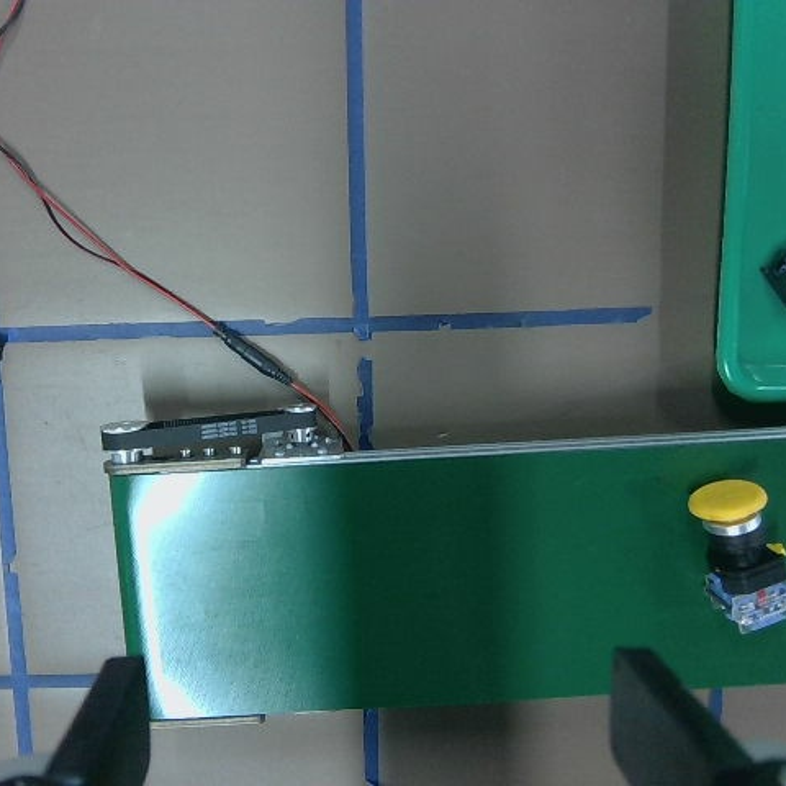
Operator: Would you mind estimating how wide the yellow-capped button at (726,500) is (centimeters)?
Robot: 2.5 centimeters.
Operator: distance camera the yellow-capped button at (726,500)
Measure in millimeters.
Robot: 418 millimeters.
